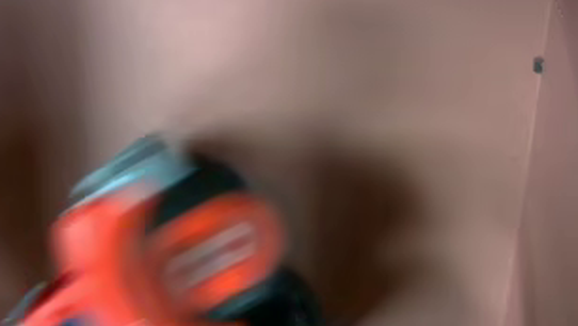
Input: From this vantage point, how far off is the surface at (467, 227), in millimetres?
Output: 192 millimetres.
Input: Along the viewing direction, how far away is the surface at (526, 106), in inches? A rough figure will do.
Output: 7 inches.
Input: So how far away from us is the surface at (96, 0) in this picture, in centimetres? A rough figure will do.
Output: 20 centimetres.
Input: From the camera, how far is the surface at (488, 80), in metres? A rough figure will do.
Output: 0.18 metres.
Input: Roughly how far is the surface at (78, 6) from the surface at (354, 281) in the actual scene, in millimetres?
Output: 124 millimetres.
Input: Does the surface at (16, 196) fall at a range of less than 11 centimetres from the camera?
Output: No.
